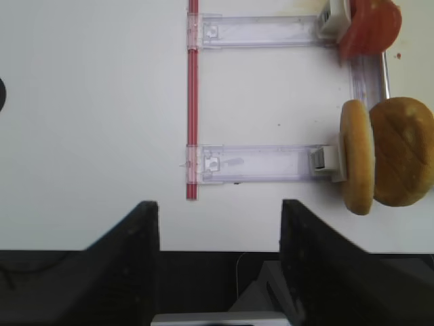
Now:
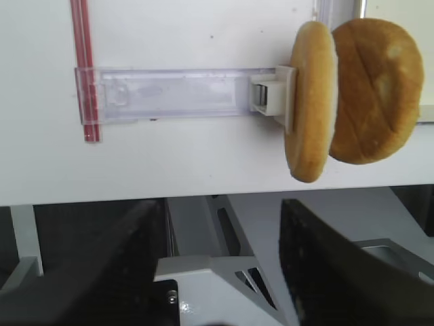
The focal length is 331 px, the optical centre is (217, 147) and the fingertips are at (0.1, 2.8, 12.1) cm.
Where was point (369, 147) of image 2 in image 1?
[411, 182]
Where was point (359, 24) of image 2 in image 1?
[384, 102]
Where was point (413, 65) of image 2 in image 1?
[426, 116]
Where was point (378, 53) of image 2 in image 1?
[400, 115]
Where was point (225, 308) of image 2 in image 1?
out of view
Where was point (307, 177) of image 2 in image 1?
[361, 207]
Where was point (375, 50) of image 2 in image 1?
[398, 114]
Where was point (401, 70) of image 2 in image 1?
[417, 120]
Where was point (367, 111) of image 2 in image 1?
[402, 156]
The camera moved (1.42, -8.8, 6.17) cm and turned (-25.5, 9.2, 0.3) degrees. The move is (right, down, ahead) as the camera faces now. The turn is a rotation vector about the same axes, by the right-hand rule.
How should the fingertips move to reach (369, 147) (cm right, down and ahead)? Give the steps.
In image 1: (411, 182)
Lens distortion: small
Corrected for the turn = (411, 182) rotated by (25.5, -9.2, -0.3) degrees = (352, 32)
Disparity in y = 32 − 147 = -115 px
Pixels from centre = 32 − 147 = -115 px
Depth = (focal length × move down − pixels from centre × move ahead) / disparity = (331 × (-8.8) − (-115) × 6.17) / (-115) = (-2912.8 − (-709.55)) / (-115) = -2203.25 / (-115) = 19.2 cm
Right of the camera = (x − centre x) × depth / focal length = (369 − 217) × 19.2 / 331 = 8.8 cm
Down from the camera = (y − centre y) × depth / focal length = (147 − 147) × 19.2 / 331 = 0.0 cm
Offset = (right, down, depth) − fingertips = (8.8, 0.0, 19.2) − (0.1, 2.8, 12.1) = (8.7, -2.8, 7.1) cm
Between the fingers? no
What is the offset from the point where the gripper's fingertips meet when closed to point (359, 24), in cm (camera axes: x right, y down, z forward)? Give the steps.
In image 1: (384, 102)
Lens distortion: small
Corrected for the turn = (384, 102) rotated by (25.5, -9.2, -0.3) degrees = (343, -61)
Disparity in y = -61 − 24 = -85 px
Pixels from centre = -61 − 147 = -208 px
Depth = (focal length × move down − pixels from centre × move ahead) / disparity = (331 × (-8.8) − (-208) × 6.17) / (-85) = (-2912.8 − (-1283.36)) / (-85) = -1629.44 / (-85) = 19.2 cm
Right of the camera ≈ 8.1 cm
Down from the camera ≈ -7.0 cm
Offset = (right, down, depth) − fingertips = (8.1, -7.0, 19.2) − (0.1, 2.8, 12.1) = (8.0, -9.8, 7.1) cm
Between the fingers? no
